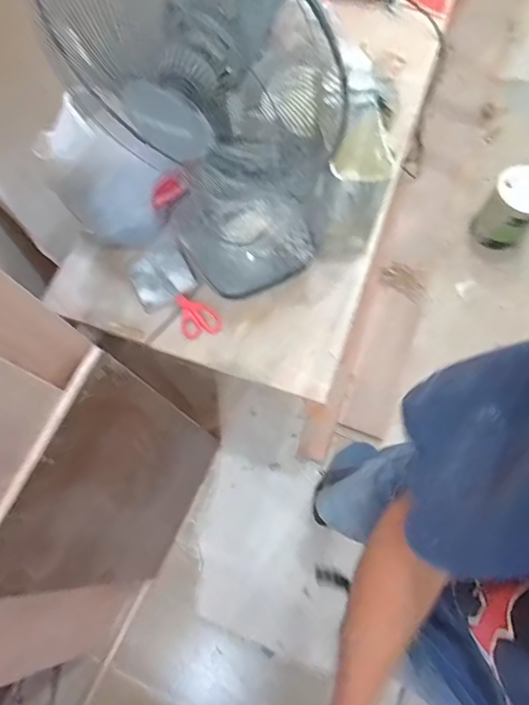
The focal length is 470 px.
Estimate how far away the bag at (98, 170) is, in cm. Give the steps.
Opposite edges: (39, 136), (160, 230)
Real size ≈ 27.7 cm
Size in pixels = √((160 - 39)² + (230 - 136)²) = 153 px
Distance from the camera = focal length × real size / size in pixels = 470 × 27.7 / 153 = 85.1 cm
